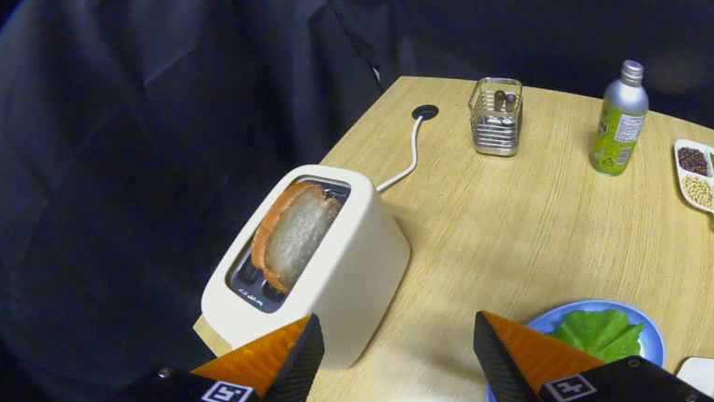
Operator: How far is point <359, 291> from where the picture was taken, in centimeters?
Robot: 27.7 cm, roughly.
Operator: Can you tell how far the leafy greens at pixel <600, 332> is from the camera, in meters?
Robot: Roughly 0.212 m from the viewpoint.
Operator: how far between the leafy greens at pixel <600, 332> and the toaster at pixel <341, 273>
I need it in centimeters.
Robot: Looks like 27.8 cm.
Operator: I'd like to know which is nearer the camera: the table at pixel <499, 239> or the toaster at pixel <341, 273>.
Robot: The toaster, it seems.
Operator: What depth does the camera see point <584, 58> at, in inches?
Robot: Roughly 17.7 in from the viewpoint.
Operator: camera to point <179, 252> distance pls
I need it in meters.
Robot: Roughly 0.720 m from the viewpoint.
